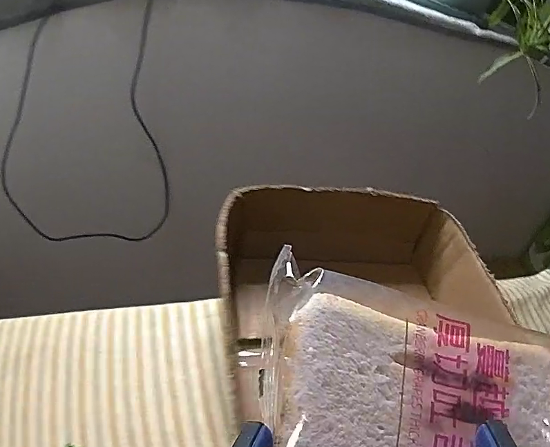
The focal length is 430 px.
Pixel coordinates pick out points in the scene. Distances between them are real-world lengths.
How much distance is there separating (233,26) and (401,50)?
0.707 feet

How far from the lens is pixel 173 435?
0.212 metres

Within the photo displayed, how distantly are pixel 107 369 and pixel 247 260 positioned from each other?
0.436ft

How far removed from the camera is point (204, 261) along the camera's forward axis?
66.7 centimetres

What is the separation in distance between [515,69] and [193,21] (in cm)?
45.7

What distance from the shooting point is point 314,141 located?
1.915 feet

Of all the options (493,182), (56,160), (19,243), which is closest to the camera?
(56,160)

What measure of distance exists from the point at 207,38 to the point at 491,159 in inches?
19.45

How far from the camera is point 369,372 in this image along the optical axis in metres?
0.112

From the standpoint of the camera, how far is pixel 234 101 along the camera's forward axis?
525mm

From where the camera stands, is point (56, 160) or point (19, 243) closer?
point (56, 160)

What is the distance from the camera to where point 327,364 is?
112 mm

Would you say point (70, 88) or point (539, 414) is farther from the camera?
point (70, 88)

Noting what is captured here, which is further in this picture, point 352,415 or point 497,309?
point 497,309

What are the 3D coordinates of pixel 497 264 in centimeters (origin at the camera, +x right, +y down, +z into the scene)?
(48.4, 7.7, 84.0)

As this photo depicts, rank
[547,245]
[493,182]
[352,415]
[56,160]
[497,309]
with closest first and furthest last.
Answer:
1. [352,415]
2. [497,309]
3. [56,160]
4. [493,182]
5. [547,245]

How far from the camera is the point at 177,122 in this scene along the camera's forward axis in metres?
0.524

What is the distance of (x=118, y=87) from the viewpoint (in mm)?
471

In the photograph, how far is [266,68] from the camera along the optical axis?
1.654 feet

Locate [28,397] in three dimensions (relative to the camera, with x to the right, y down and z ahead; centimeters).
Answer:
(-15.6, 9.1, 21.2)

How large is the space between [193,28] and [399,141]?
0.336m

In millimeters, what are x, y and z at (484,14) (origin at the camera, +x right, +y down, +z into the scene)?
(279, -330, 526)

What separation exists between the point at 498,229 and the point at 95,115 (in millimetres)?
742
